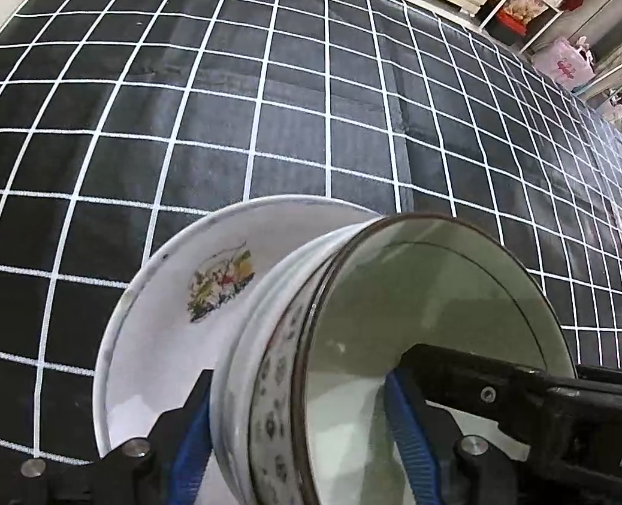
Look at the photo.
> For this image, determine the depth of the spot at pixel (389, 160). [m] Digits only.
0.244
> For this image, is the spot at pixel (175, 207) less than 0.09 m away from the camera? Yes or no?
No.
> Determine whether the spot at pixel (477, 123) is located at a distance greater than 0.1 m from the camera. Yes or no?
Yes.
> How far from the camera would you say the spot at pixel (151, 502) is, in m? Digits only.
0.058
